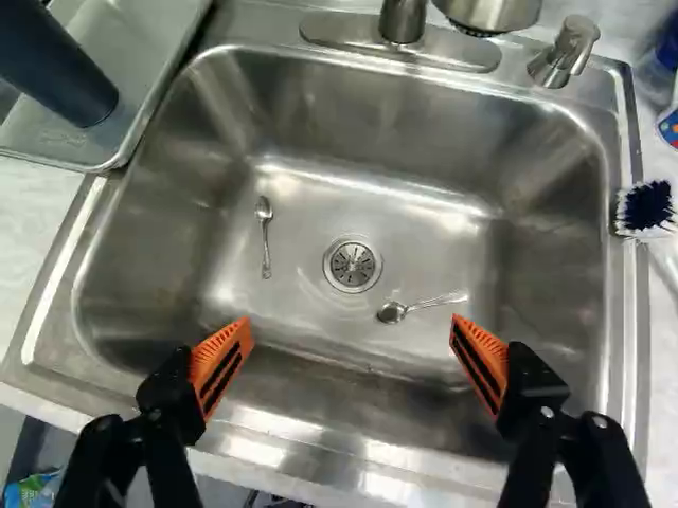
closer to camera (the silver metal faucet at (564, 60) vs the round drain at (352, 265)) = silver metal faucet
